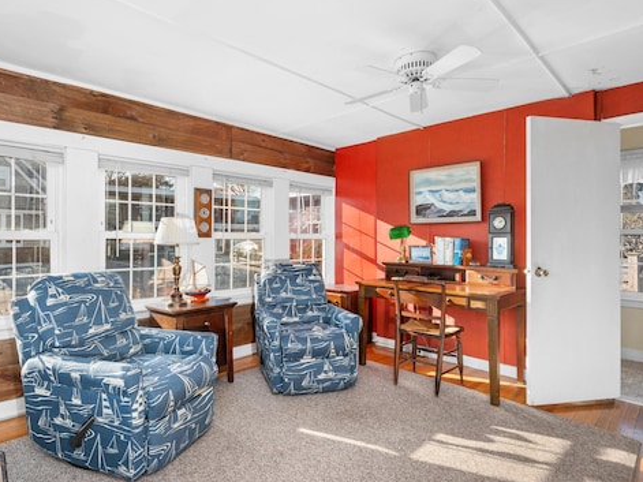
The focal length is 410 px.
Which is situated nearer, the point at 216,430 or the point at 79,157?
the point at 216,430

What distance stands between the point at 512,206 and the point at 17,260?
13.3ft

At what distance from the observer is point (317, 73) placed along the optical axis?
9.77ft

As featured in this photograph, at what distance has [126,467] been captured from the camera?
1.94 meters

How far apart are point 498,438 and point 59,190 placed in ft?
11.5

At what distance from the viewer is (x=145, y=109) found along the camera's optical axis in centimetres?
344

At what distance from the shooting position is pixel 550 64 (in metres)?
2.97

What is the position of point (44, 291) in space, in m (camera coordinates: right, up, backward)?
(-1.70, -0.31, -2.36)

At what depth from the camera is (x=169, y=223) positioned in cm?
327

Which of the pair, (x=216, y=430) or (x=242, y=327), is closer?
(x=216, y=430)

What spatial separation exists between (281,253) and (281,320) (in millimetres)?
1166

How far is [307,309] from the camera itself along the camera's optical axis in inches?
149

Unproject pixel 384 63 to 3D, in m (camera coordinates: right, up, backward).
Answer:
(0.41, 1.20, -2.84)

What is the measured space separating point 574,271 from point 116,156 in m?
3.66

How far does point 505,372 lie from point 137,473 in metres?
3.21

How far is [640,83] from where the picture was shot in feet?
10.9

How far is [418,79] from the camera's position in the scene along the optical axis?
8.97 feet

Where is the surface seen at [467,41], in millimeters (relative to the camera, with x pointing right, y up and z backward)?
(863, 1193, -2562)

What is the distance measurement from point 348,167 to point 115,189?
2790mm

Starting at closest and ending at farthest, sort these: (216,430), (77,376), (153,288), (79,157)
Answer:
1. (77,376)
2. (216,430)
3. (79,157)
4. (153,288)

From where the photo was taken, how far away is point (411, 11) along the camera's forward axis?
221 cm

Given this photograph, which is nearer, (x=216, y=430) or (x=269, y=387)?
(x=216, y=430)

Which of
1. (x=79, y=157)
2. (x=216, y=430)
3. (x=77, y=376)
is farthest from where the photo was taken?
(x=79, y=157)
